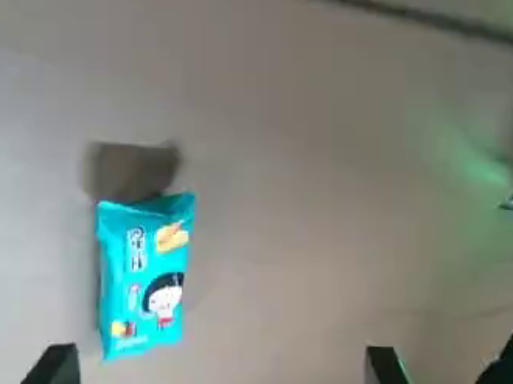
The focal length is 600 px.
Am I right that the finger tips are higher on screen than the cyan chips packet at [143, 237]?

No.

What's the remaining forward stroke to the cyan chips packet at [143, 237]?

~16.7 centimeters.

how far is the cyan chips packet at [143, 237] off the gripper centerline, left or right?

Left: 5.4 centimeters.

